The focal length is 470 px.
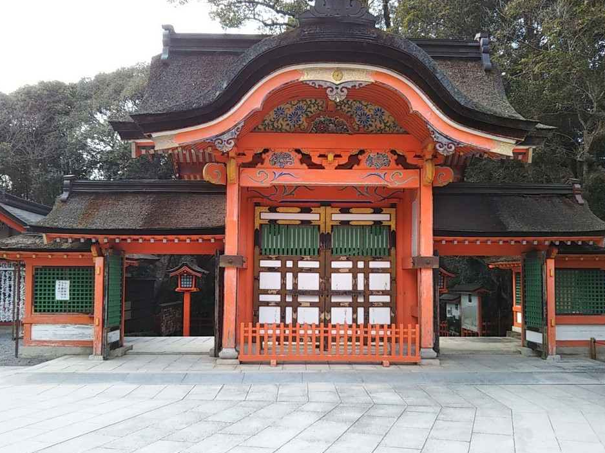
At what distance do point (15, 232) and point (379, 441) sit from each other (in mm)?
14311

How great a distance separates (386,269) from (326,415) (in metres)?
4.95

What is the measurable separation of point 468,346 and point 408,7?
1191 centimetres

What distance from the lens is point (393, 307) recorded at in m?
9.76

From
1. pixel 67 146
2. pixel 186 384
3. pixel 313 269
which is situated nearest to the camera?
pixel 186 384

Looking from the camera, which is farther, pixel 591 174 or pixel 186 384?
pixel 591 174

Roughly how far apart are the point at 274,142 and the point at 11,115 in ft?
74.9

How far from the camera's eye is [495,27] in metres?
16.4

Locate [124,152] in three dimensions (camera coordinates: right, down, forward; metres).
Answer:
(-8.77, -3.64, 23.27)

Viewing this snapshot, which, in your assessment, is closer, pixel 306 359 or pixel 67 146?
pixel 306 359

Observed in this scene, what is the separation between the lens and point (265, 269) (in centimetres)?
982

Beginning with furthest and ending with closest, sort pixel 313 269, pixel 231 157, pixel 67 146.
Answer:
pixel 67 146 → pixel 313 269 → pixel 231 157

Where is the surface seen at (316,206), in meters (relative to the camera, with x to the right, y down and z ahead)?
(0.29, -0.42, 9.95)

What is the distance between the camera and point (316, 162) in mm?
8573

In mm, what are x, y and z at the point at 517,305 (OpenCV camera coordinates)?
(5777, 2129, 12331)

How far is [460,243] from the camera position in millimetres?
9473

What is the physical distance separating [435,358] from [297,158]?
432 centimetres

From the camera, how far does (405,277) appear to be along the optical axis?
31.8 feet

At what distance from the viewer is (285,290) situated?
9747 millimetres

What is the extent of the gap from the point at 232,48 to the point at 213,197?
10.4 feet

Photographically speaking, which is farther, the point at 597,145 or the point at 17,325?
the point at 597,145

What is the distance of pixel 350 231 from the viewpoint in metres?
9.98

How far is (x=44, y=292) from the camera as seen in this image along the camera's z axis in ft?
31.3
